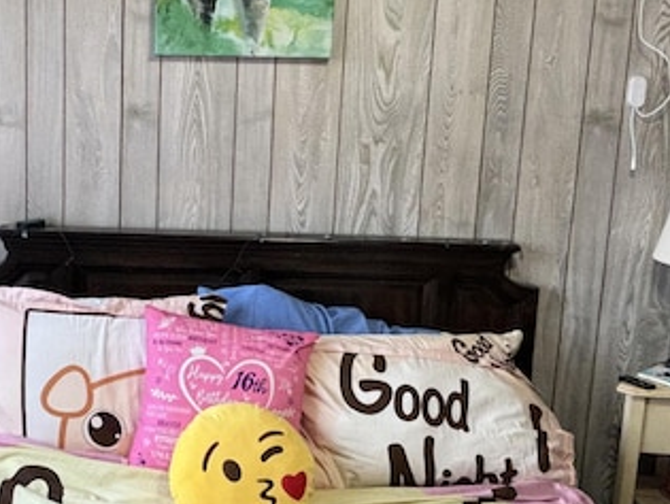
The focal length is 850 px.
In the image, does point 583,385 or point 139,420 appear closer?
point 139,420

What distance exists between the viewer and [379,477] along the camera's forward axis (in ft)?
6.53

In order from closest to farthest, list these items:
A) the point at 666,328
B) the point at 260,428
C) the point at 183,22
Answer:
the point at 260,428 → the point at 183,22 → the point at 666,328

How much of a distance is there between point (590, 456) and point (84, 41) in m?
1.88

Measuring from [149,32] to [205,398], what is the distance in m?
1.00

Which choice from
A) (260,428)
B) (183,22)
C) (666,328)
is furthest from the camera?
(666,328)

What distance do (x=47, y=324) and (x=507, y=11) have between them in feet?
4.82

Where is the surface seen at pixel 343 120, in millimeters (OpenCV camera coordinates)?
(20, -367, 2378)

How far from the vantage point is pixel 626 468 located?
2.41m

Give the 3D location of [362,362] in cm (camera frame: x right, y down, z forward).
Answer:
(6, 26, 208)

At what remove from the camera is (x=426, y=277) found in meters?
2.42

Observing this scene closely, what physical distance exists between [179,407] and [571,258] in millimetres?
1237

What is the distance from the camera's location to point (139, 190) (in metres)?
2.34

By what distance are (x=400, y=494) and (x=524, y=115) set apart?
3.61ft

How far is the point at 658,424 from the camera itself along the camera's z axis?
2392mm

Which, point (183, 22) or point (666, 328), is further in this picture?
point (666, 328)

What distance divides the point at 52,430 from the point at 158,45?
1.03m

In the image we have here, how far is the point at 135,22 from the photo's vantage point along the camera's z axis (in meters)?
2.24

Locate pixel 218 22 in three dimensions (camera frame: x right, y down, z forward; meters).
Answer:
(-0.31, -0.62, 2.25)

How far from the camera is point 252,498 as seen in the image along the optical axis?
5.53ft

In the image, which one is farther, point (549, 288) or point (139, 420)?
point (549, 288)

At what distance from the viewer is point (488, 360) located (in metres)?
2.17

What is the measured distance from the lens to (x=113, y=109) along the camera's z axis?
2280 millimetres
